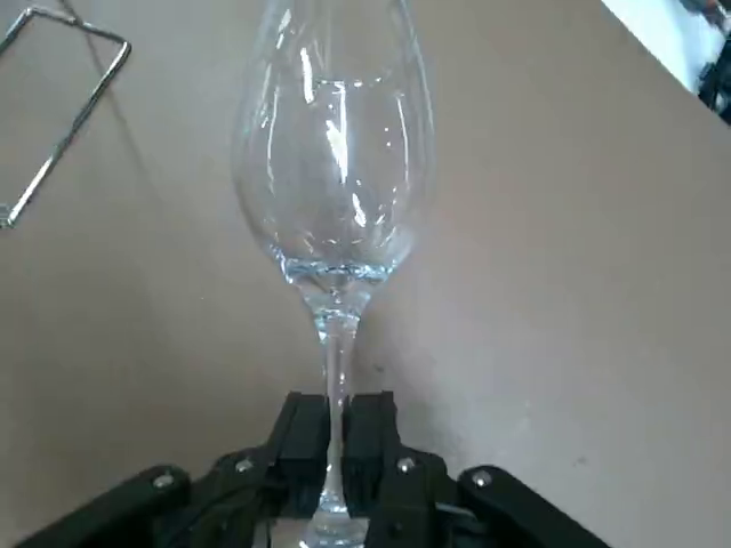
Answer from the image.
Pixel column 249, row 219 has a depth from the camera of thirty-four centimetres.
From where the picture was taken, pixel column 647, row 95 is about thirty-five centimetres away.
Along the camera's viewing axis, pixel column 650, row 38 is thirty-six centimetres out.
